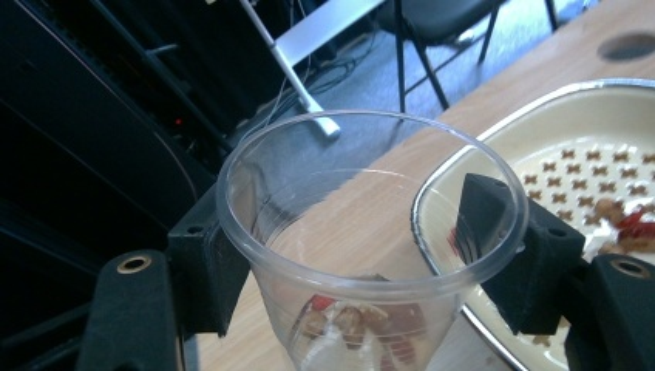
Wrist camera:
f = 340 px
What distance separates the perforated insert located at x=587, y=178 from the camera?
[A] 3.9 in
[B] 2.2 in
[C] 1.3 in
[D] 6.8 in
[D] 6.8 in
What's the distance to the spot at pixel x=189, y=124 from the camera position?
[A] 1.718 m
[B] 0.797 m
[A] 1.718 m
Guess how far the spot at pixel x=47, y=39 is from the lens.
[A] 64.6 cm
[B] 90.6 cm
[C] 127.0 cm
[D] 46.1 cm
[B] 90.6 cm
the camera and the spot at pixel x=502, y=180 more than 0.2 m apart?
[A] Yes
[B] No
[B] No
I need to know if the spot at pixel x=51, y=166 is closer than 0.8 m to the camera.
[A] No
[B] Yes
[A] No
